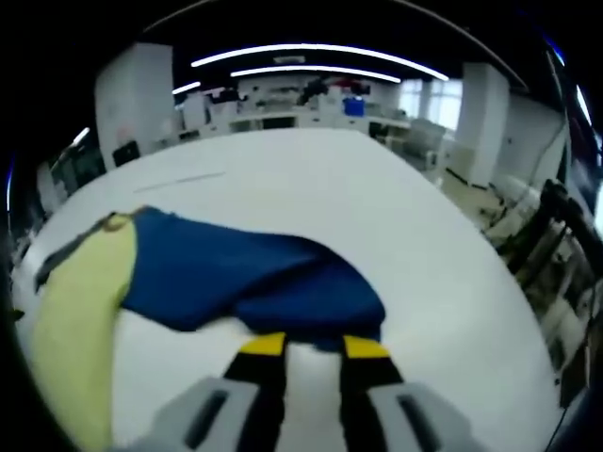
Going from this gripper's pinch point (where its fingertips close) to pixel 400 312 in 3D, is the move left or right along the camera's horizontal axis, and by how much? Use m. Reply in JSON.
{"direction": "right", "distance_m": 0.060}

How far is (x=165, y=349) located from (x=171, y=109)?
12.603 ft

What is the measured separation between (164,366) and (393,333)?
16.8 centimetres

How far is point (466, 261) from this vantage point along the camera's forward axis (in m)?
0.177

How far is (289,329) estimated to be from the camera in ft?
0.366

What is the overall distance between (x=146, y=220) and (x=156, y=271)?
5.44 inches

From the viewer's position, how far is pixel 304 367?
9.8cm

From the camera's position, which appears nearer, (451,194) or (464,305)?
(464,305)

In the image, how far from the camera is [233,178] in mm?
347

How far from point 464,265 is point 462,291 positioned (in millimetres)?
46

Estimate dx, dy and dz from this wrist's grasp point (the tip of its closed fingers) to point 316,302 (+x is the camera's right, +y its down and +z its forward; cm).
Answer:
(-0.6, -1.4, 0.1)

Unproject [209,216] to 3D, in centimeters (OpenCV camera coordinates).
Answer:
(-13.7, -3.6, 24.8)

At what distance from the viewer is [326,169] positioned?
369 millimetres

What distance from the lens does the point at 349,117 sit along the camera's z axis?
6.180 ft

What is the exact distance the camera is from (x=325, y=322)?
4.27 inches

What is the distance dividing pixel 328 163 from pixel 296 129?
523 mm

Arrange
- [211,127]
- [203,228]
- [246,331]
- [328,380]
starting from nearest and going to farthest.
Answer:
[328,380]
[246,331]
[203,228]
[211,127]

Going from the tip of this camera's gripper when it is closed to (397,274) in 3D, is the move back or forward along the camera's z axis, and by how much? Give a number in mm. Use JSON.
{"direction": "forward", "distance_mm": 40}

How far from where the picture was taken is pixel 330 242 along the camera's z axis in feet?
0.671

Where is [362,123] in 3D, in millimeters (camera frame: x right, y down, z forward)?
(619, -1367, 1932)

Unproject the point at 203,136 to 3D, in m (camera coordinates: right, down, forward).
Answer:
(-1.286, -1.290, 1.902)

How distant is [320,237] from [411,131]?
234.6 cm

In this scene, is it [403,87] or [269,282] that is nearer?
[269,282]

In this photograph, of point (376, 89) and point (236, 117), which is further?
point (376, 89)

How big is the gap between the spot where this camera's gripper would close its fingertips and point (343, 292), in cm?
2.5

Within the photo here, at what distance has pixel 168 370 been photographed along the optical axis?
90 millimetres

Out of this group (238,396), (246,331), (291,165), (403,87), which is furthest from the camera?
(403,87)
